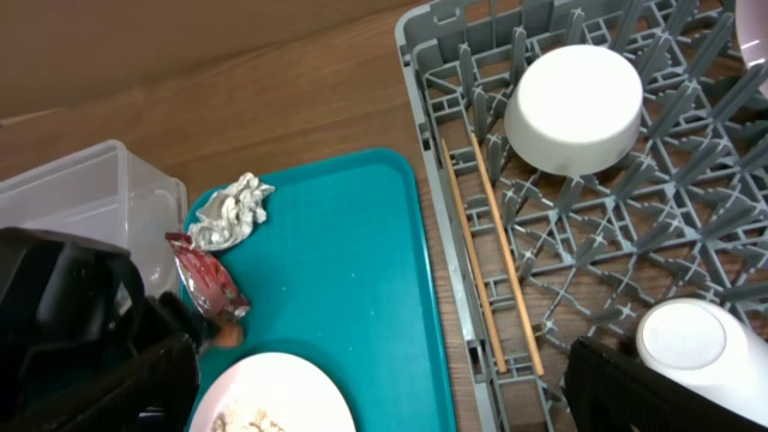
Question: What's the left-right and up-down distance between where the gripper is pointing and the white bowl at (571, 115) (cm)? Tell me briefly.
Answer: About 15.8cm right and 1.2cm up.

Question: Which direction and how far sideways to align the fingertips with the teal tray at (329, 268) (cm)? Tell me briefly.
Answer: Close to 6.0cm left.

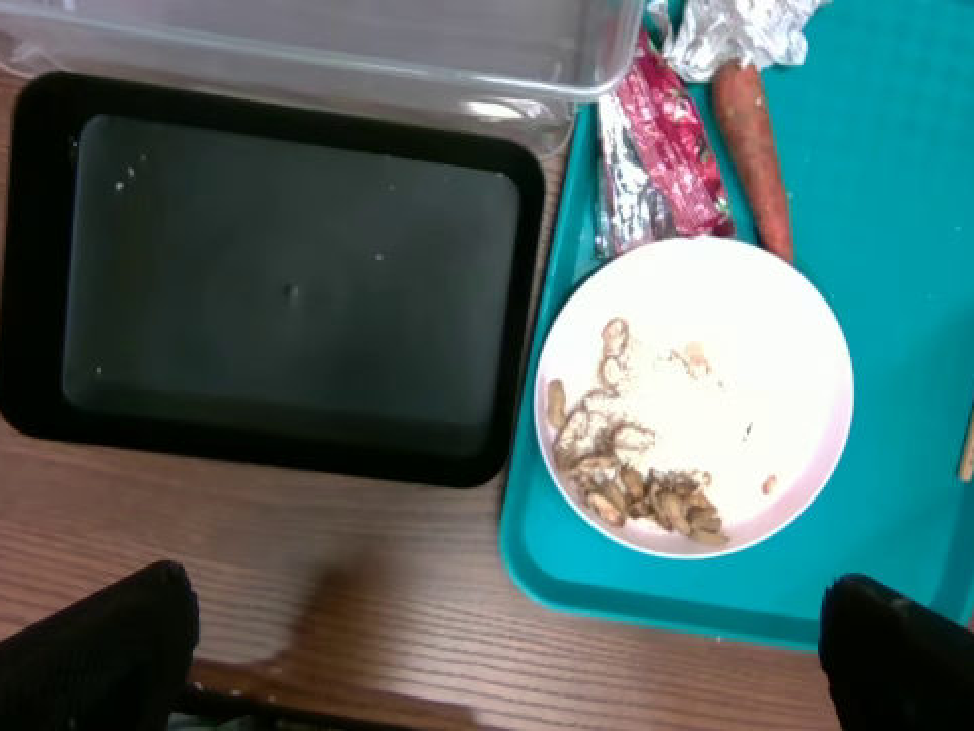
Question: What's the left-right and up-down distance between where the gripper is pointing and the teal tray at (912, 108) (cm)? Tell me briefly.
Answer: About 23.9cm right and 3.9cm up.

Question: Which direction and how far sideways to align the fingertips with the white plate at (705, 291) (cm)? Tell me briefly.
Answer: Close to 11.3cm right.

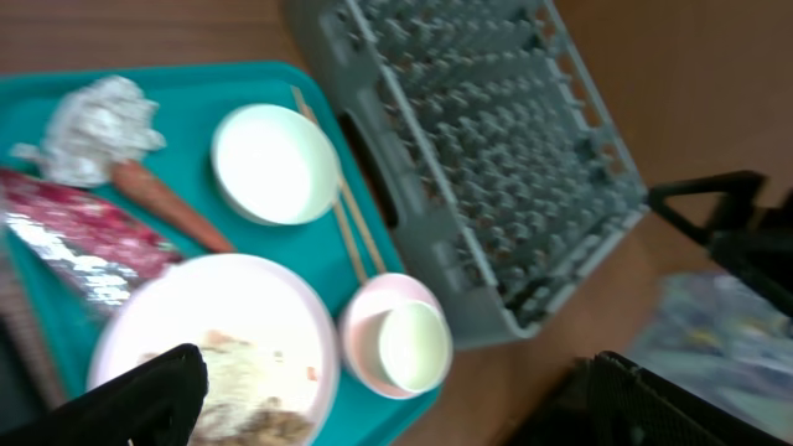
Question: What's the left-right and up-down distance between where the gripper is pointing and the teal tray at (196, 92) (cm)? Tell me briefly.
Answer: About 19.9cm left and 1.5cm up.

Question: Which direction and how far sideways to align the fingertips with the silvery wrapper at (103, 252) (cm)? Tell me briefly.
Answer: Close to 21.5cm left.

